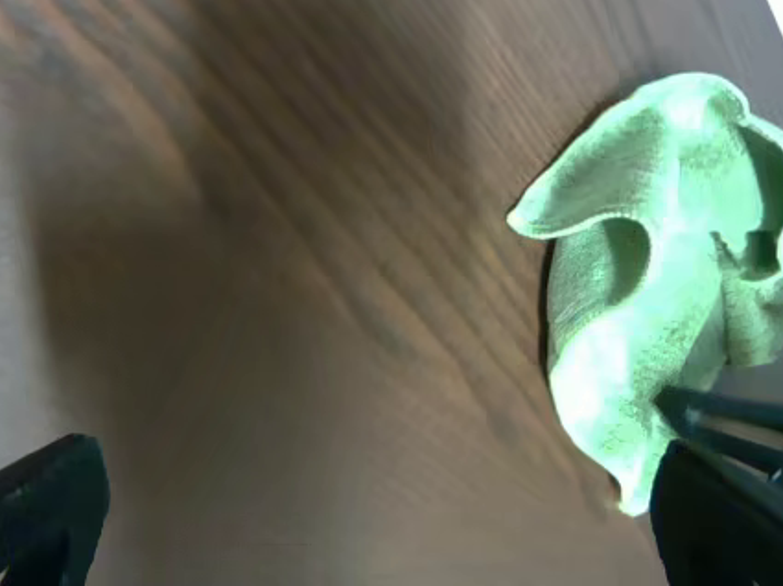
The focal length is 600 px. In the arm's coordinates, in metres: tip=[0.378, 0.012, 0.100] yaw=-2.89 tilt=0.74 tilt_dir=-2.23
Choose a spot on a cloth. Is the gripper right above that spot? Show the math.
Cloth: pixel (719, 183)
Spot straight below the gripper: (160, 351)
Gap right in the picture ≈ 0.288 m
Gap up in the picture ≈ 0.067 m
Picture right, in the arm's axes = (cos(yaw), sin(yaw)) = (cos(-2.89), sin(-2.89)) = (-0.969, -0.249)
Picture up, in the arm's axes = (-sin(yaw), cos(yaw)) = (0.249, -0.969)
Move = gap right × picture right + gap up × picture up = 0.288 × (-0.969, -0.249) + 0.067 × (0.249, -0.969) = (-0.262, -0.137) m
Target = tip + move = (0.378, 0.012) + (-0.262, -0.137) = (0.116, -0.125) m
Length of the move = √((-0.262)² + (-0.137)²) = 0.296 m
Lined up (within 0.02 m)? 0.296 ≥ 0.02, so no
